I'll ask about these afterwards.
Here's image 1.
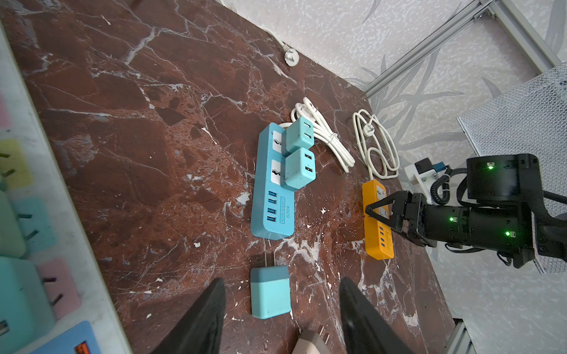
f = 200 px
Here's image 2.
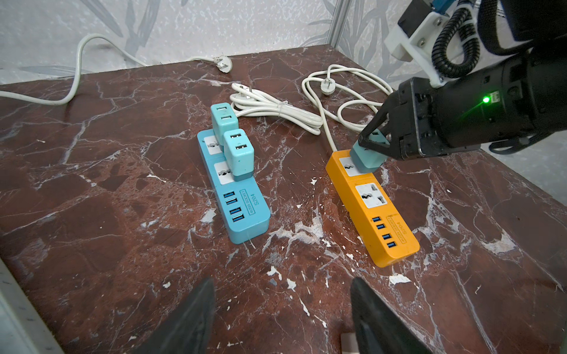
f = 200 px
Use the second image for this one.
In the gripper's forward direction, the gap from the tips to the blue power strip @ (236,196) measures 14.0 cm.
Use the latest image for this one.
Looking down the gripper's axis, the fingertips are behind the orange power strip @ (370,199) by 16.3 cm.
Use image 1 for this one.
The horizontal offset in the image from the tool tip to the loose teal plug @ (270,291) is 1.3 cm to the left.
